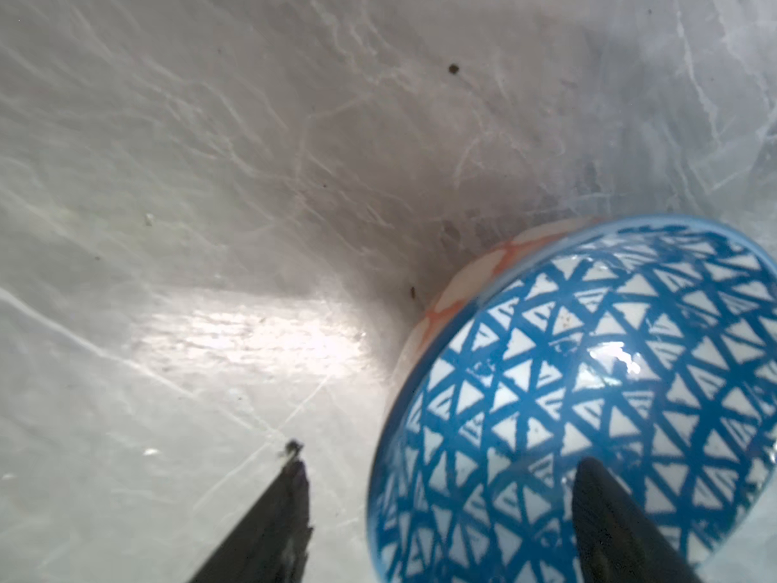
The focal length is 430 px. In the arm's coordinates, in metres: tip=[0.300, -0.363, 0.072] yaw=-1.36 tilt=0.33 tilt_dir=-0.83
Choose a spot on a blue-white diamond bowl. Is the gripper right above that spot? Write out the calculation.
Blue-white diamond bowl: pixel (623, 353)
Spot straight below the gripper: (392, 351)
Offset right in the image ~ 0.073 m
Offset up in the image ~ 0.001 m
Image right, in the arm's axes = (cos(yaw), sin(yaw)) = (cos(-1.36), sin(-1.36)) = (0.209, -0.978)
Image up, in the arm's axes = (-sin(yaw), cos(yaw)) = (0.978, 0.209)
Move = offset right * image right + offset up * image up = 0.073 * (0.209, -0.978) + 0.001 * (0.978, 0.209) = (0.016, -0.071) m
Target = tip + move = (0.300, -0.363) + (0.016, -0.071) = (0.316, -0.434) m
Distance to move = sqrt(0.016**2 + (-0.071)**2) = 0.073 m
Lined up (within 0.02 m)? 0.073 >= 0.02, so no
